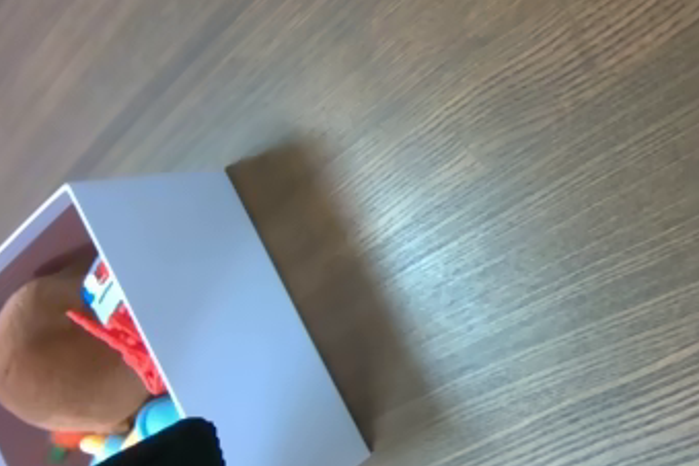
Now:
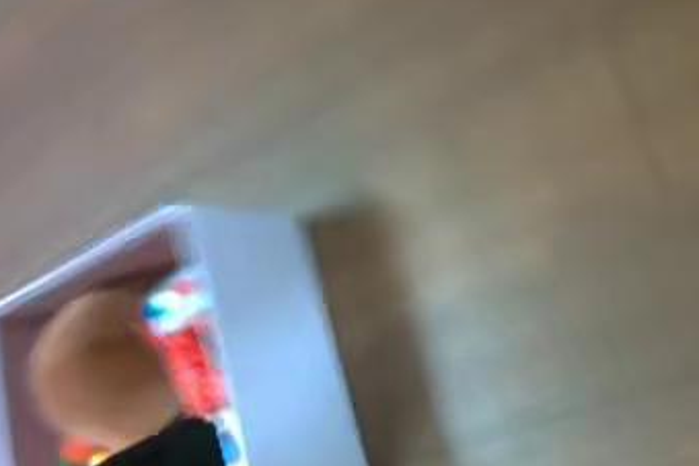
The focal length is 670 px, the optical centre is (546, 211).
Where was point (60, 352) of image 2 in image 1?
[6, 351]
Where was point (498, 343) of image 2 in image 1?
[452, 270]
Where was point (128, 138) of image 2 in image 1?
[36, 108]
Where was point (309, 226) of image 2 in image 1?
[230, 176]
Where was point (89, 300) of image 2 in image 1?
[24, 293]
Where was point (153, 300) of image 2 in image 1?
[86, 283]
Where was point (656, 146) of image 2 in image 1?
[583, 19]
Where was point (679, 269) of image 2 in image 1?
[630, 160]
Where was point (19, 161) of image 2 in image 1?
out of view
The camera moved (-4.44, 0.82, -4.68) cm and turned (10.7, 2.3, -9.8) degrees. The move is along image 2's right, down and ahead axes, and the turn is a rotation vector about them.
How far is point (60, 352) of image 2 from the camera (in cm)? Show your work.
Same point in image 1: (6, 351)
Lens distortion: too large to triangulate
Depth ≈ 36.9 cm
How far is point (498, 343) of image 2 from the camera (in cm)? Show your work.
Same point in image 1: (452, 270)
Lens distortion: small
Without the rotation = (452, 270) rotated by (-10.7, -2.3, 9.8) degrees = (401, 380)
Shift in x = 401 - 498 = -97 px
Pixels from centre = 401 - 546 = -145 px
Depth = (focal length × move right - pixels from centre × move ahead) / shift = (670 × (-4.44) - (-145) × (-4.68)) / (-97) = (-2974.8 - 678.6) / (-97) = -3653.4 / (-97) = 37.7 cm
